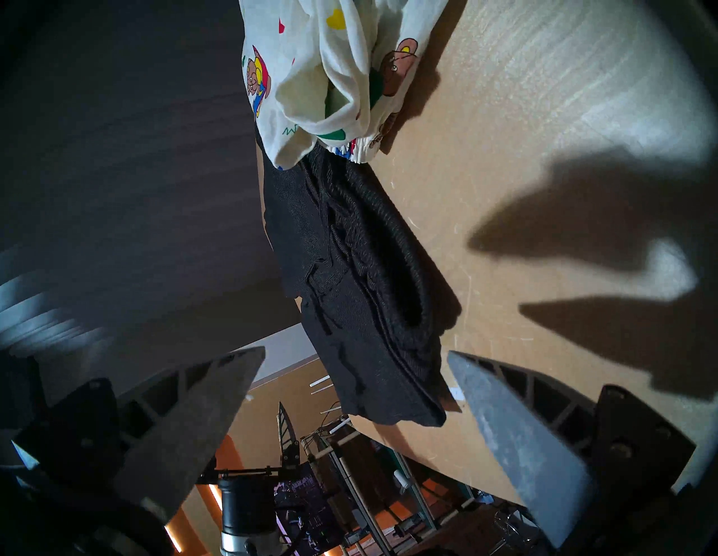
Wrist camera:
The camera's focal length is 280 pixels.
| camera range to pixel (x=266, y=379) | 152.2 cm |
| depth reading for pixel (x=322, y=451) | 136.1 cm |
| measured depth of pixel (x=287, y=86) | 11.1 cm |
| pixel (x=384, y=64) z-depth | 11.8 cm |
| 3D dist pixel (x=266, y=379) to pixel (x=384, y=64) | 164.8 cm |
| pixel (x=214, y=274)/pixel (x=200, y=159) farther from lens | pixel (x=214, y=274) |
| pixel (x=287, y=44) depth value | 11.8 cm |
